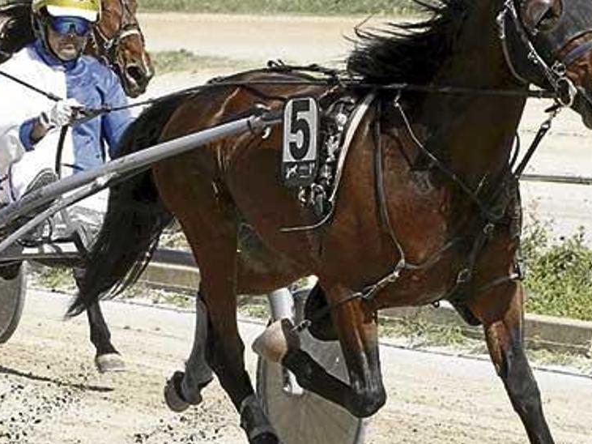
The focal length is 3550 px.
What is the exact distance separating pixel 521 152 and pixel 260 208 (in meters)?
14.7

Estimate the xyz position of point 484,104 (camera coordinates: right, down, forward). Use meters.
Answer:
(0.50, -0.32, 9.50)

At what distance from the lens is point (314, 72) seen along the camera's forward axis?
10.8 meters

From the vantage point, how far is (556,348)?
14.9 metres

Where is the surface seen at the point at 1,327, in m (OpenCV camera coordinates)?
(-1.28, 0.46, 15.39)

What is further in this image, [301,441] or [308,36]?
[308,36]

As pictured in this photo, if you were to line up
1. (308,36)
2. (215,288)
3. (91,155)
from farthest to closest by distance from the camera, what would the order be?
(308,36)
(91,155)
(215,288)

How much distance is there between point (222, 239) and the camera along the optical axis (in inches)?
433

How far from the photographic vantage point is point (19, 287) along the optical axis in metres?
15.1

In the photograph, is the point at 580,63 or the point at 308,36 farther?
the point at 308,36

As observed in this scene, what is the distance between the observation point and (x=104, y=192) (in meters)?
13.3

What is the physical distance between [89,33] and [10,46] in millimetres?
1000

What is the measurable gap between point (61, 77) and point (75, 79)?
7 centimetres

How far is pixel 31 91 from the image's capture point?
520 inches

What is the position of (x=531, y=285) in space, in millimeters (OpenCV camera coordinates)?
(1071, 289, 16136)

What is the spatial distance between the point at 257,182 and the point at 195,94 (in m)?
1.16

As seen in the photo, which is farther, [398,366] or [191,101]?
[398,366]

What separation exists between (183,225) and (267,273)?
315 mm

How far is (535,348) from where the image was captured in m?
15.0

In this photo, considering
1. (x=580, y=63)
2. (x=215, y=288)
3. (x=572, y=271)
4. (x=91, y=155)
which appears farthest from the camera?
(x=572, y=271)

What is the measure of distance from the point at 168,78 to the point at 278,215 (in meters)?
28.8

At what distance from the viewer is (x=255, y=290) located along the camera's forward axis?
1138cm

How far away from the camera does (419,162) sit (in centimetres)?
961
